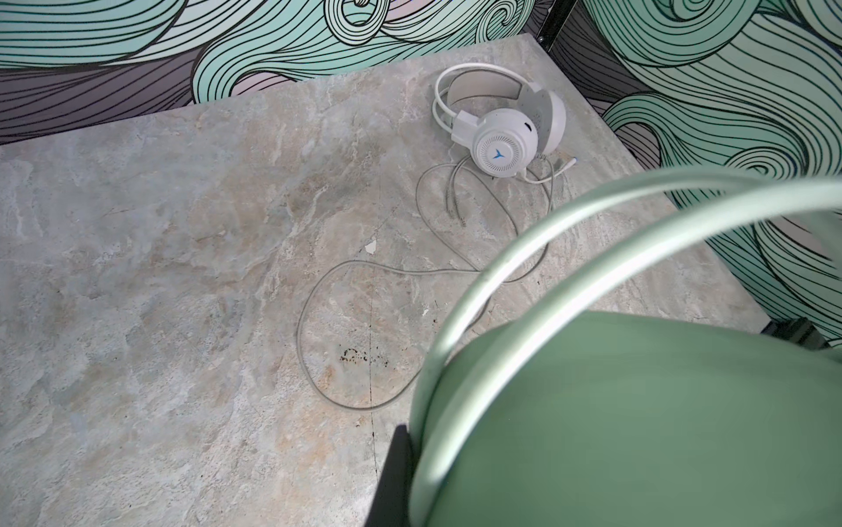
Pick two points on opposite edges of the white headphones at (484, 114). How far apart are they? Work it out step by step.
True size ≈ 23.8 cm
Endpoints: (435, 90), (554, 149)
Apparent size = sqrt((554 - 435)^2 + (149 - 90)^2) = 133 px
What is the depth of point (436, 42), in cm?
59.1
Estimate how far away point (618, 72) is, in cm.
62.2
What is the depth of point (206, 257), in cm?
36.8
